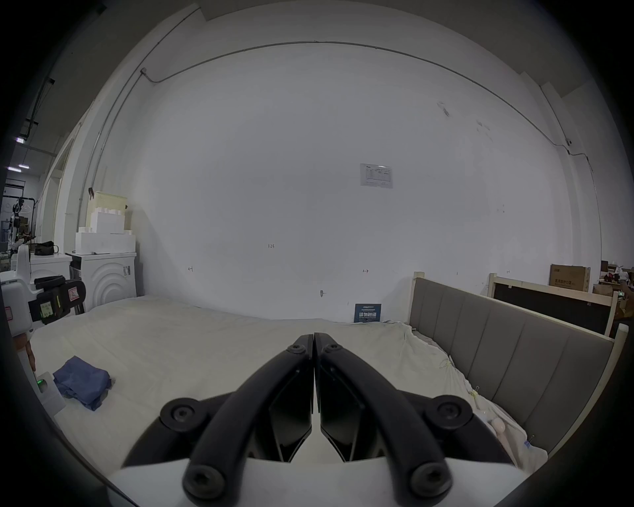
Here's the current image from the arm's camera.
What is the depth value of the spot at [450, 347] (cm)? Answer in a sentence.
Measured from the camera, the spot at [450, 347] is 59.0 cm away.
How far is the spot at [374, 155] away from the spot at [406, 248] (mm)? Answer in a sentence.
Going straight from the spot at [374, 155] to the spot at [406, 248] covers 662 mm.
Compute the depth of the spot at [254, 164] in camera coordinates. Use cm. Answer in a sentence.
The distance between the lens and the spot at [254, 164] is 116.3 cm.
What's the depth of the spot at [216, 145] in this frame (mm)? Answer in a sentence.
Measured from the camera, the spot at [216, 145] is 1166 mm away.
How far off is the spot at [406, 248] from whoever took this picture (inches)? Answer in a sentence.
The range from the camera to the spot at [406, 248] is 45.3 in.
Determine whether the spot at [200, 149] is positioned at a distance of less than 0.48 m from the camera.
No.
